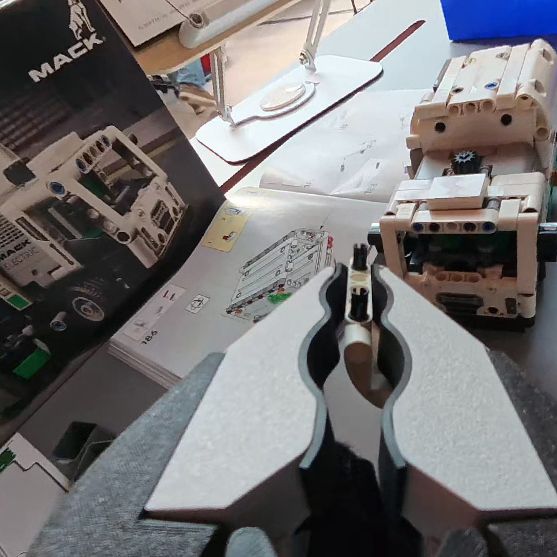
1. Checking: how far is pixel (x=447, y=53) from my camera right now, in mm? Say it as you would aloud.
Four hundred seventy-four millimetres.
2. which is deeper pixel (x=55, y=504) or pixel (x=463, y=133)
Pixel (x=55, y=504).
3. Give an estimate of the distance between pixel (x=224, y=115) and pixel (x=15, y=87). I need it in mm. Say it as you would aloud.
Two hundred eighty-four millimetres.
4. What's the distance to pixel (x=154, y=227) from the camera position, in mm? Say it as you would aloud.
Three hundred seventy-one millimetres.
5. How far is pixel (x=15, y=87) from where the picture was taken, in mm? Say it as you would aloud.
Three hundred millimetres.
